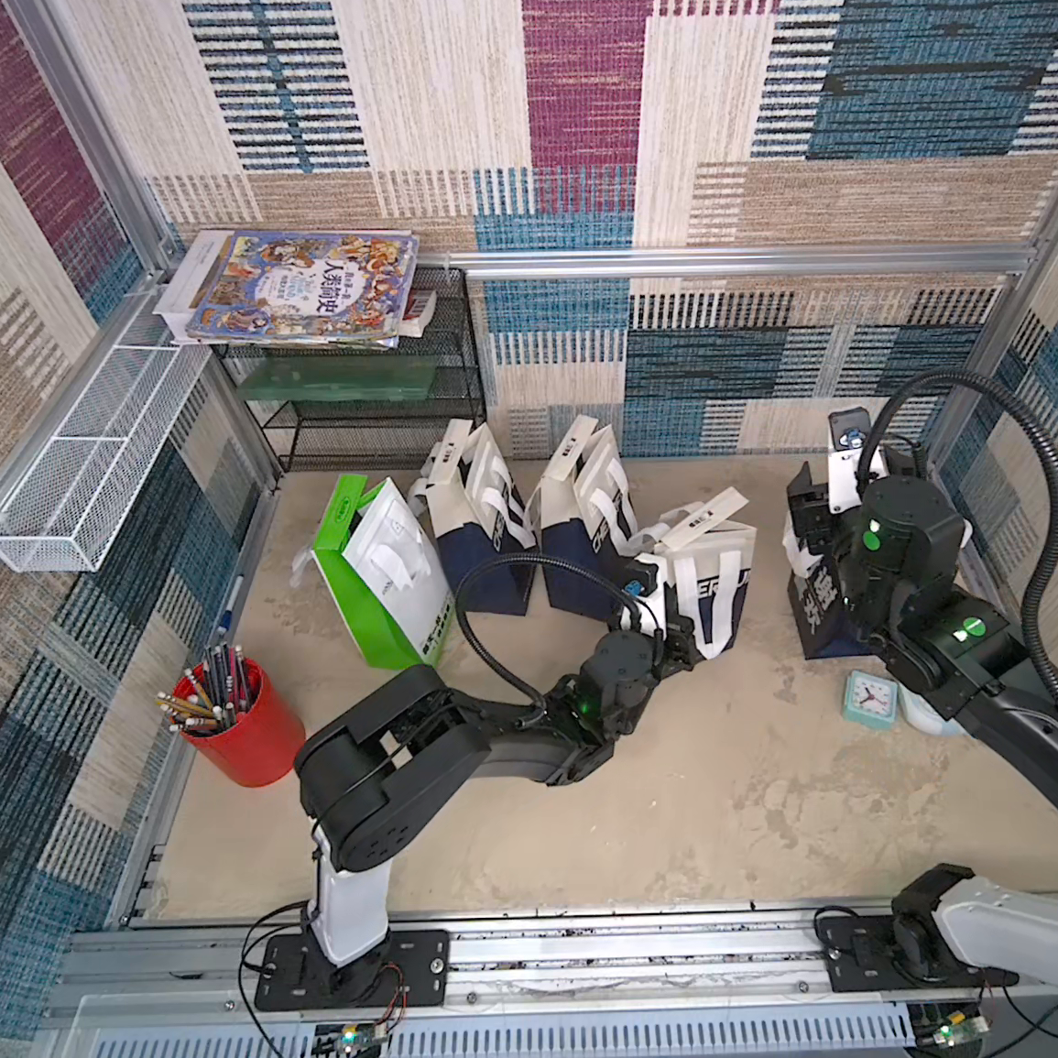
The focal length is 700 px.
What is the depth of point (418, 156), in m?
0.857
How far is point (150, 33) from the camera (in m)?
0.751
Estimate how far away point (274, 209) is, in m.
0.903
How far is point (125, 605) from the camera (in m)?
0.878
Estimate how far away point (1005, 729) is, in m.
0.477
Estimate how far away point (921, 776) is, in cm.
88.1
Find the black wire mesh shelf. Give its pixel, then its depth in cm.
(313, 435), 121.6 cm
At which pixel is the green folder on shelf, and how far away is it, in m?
(284, 377), 1.002 m
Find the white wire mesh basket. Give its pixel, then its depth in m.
(70, 507), 0.720 m
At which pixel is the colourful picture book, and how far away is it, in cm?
(300, 286), 81.7 cm
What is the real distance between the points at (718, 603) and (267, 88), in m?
0.795
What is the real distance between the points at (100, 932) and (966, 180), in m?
1.414
